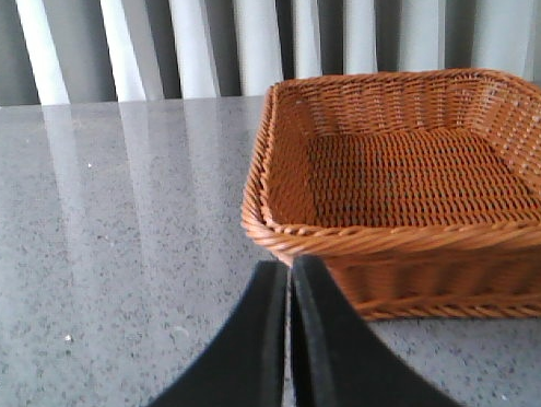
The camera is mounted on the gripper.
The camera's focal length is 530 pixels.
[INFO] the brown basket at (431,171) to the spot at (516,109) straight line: 9.8 centimeters
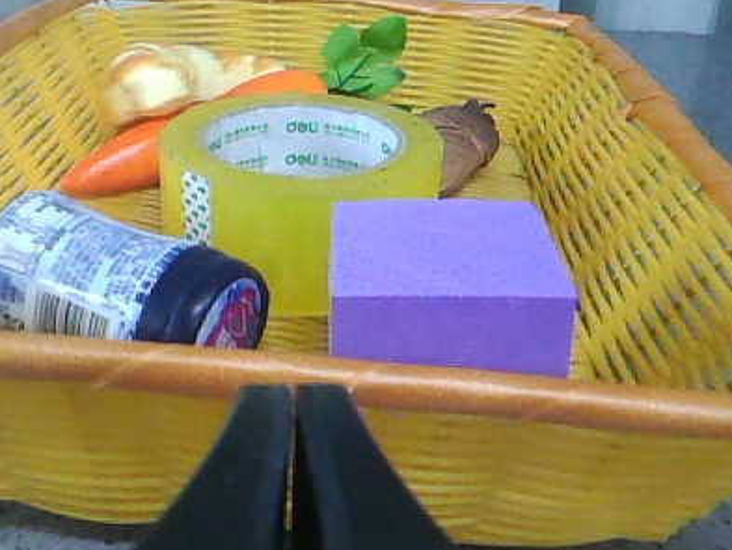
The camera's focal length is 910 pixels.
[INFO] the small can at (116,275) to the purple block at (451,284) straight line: 9.4 centimeters
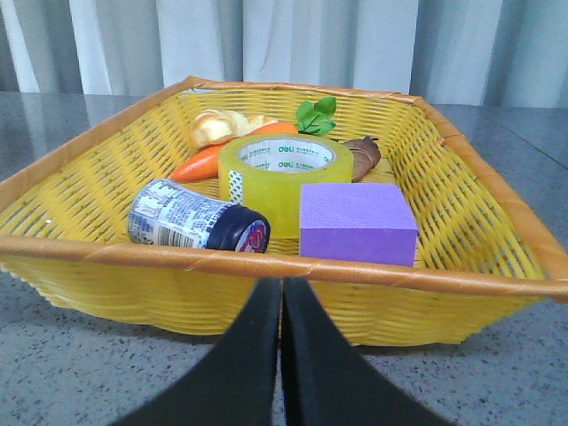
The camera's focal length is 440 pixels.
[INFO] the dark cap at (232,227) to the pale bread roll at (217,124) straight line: 17.9 centimeters
